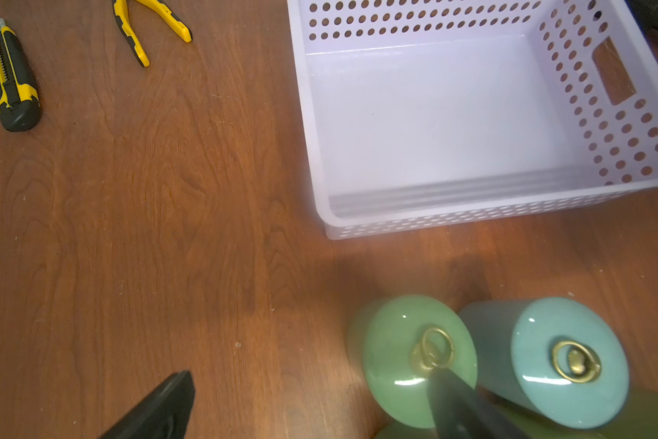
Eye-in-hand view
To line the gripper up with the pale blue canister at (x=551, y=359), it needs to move 158 mm right.
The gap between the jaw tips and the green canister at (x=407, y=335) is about 97 mm.
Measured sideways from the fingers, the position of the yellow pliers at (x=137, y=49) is 214 mm left.
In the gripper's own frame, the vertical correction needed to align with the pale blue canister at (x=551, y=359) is 58 mm down.
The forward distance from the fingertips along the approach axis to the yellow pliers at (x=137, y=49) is 309 mm.
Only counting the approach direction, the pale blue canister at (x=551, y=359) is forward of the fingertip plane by 52 mm.
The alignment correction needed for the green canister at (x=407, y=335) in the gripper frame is 62 mm right and 45 mm down.
